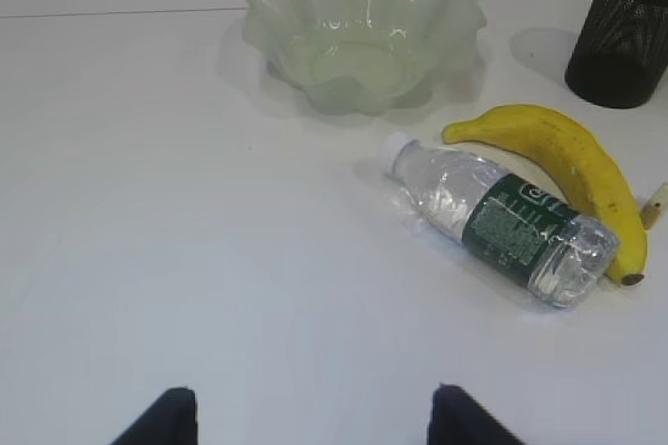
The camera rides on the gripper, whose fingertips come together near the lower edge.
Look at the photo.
Prompt: How far laterally do the gripper fingers have to travel to be aligned with the banana at 538,133 in centimeters? Reply in plain English.
Response: Looks like 18.2 cm right.

Prompt: How far laterally do the gripper fingers have to travel to be aligned with the bottle at 554,249 in centimeters? Reply in plain English.
Response: Looks like 15.4 cm right.

Prompt: Along the approach direction, how far must the gripper still advance to reach the banana at 538,133 in centimeters? Reply in plain English.
Response: Roughly 38.5 cm.

